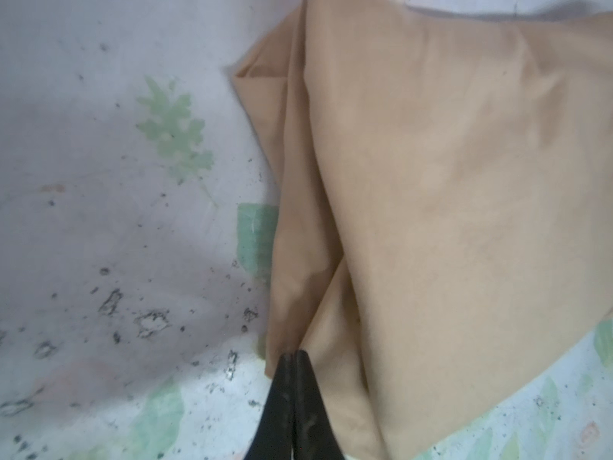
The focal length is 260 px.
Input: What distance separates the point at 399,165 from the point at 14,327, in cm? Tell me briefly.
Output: The point at 399,165 and the point at 14,327 are 14.2cm apart.
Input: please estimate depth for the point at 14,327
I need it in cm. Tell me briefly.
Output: Seen from the camera, the point at 14,327 lies at a depth of 8.3cm.
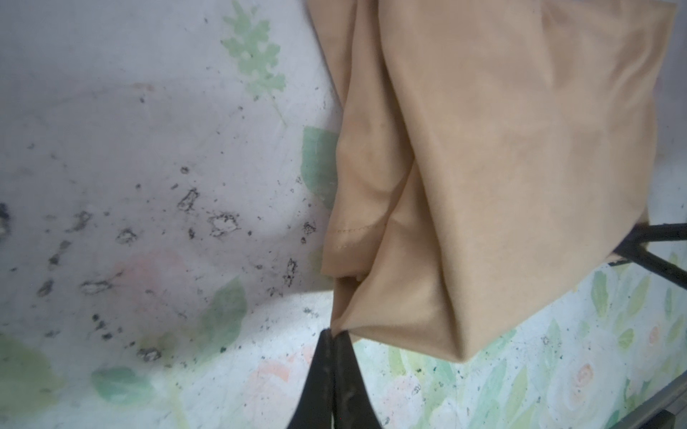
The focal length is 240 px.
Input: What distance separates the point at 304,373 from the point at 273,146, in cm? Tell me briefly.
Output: The point at 304,373 and the point at 273,146 are 10.7cm apart.
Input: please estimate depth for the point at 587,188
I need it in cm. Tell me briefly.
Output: Seen from the camera, the point at 587,188 lies at a depth of 13.9cm.
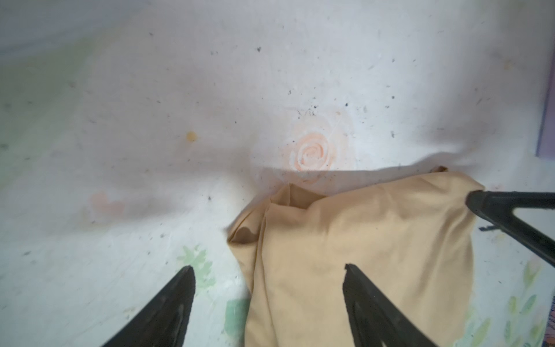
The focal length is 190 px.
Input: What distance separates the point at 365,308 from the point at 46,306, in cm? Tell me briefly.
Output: The point at 365,308 and the point at 46,306 are 16.5cm apart.
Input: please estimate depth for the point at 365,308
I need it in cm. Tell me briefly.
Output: Seen from the camera, the point at 365,308 lies at a depth of 8.1cm.
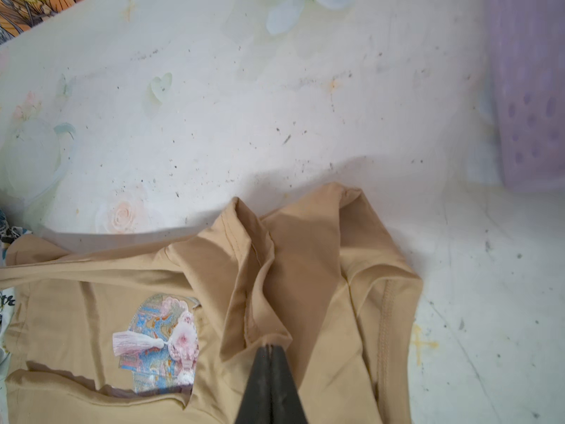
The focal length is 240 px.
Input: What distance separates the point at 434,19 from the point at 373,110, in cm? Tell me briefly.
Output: The point at 434,19 and the point at 373,110 are 7.7cm apart.
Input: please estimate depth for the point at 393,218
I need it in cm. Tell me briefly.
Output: Seen from the camera, the point at 393,218 lies at a depth of 19.2cm.
